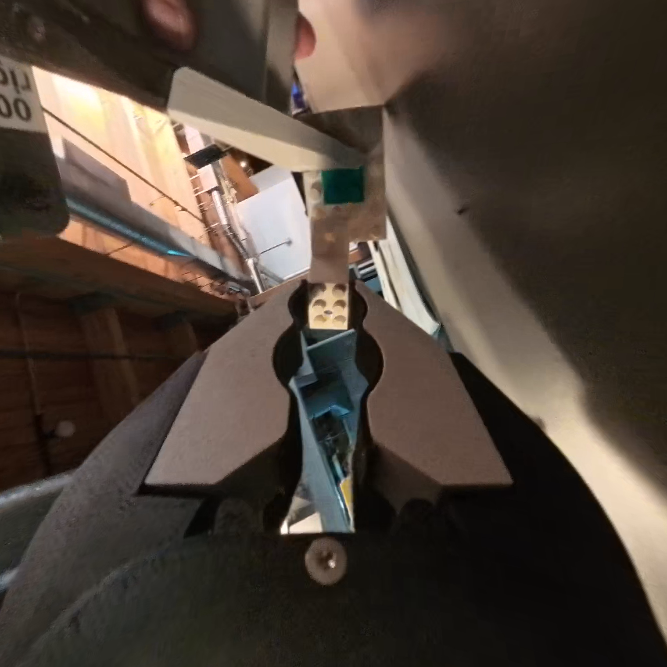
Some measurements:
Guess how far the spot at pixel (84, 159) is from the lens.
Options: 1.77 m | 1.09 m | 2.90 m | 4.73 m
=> 2.90 m
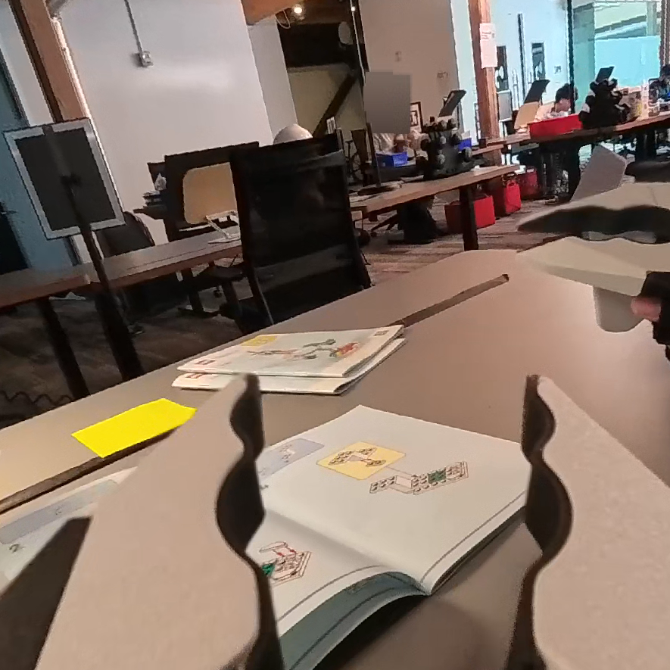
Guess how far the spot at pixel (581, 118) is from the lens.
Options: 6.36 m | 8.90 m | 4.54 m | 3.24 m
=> 4.54 m
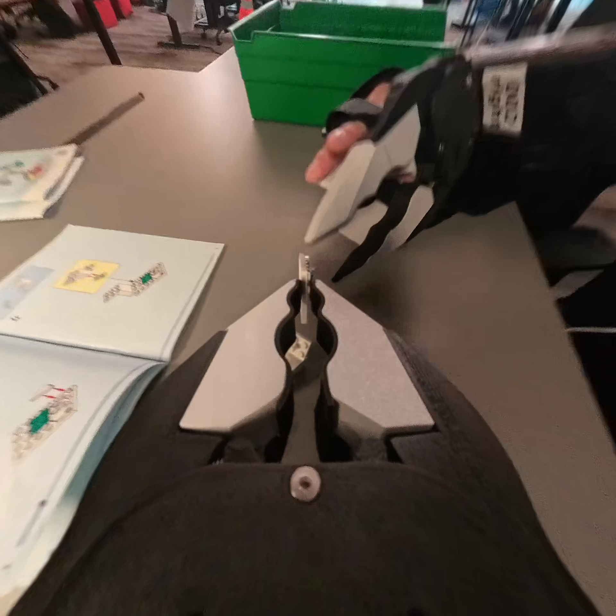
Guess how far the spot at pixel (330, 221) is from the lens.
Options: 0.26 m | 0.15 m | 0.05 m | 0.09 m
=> 0.15 m
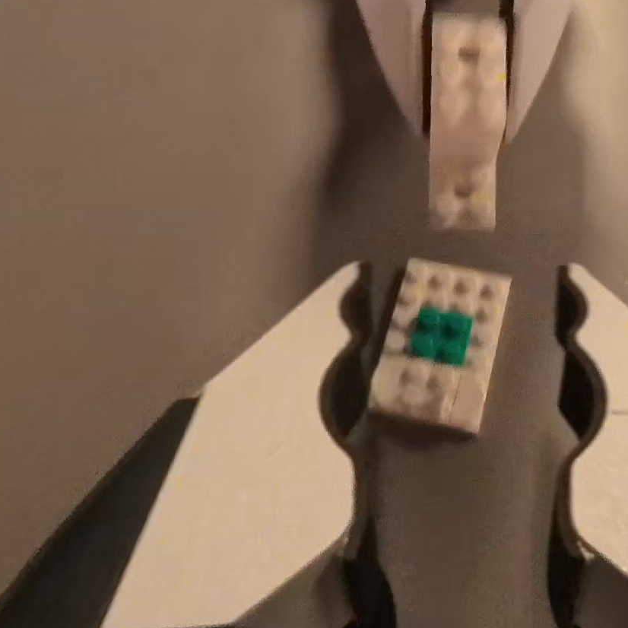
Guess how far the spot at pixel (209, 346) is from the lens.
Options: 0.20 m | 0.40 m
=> 0.20 m
